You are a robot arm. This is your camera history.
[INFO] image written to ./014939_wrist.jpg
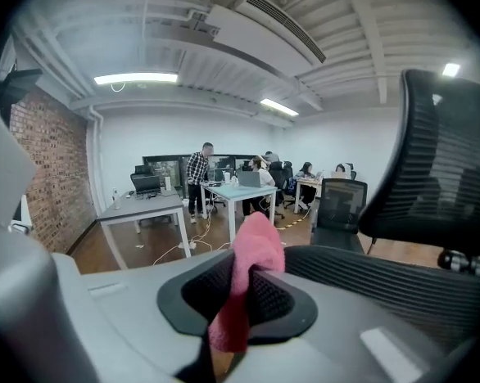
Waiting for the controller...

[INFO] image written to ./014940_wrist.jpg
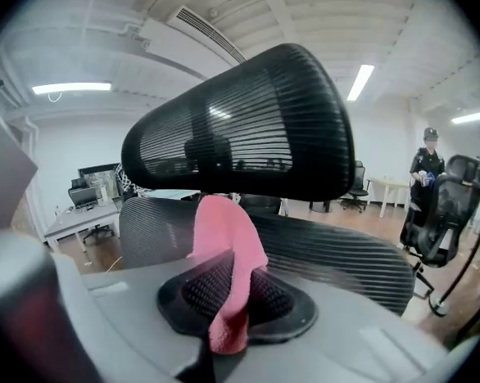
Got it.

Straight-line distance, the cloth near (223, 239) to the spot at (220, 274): 3 centimetres.
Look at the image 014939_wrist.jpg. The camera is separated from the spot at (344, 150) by 247 centimetres.
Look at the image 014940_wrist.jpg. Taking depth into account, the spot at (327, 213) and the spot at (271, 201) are 176 centimetres apart.
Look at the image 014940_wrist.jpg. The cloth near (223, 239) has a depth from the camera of 11 centimetres.
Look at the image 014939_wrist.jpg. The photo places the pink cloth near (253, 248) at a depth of 10 centimetres.
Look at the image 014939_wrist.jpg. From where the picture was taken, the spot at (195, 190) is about 228 centimetres away.
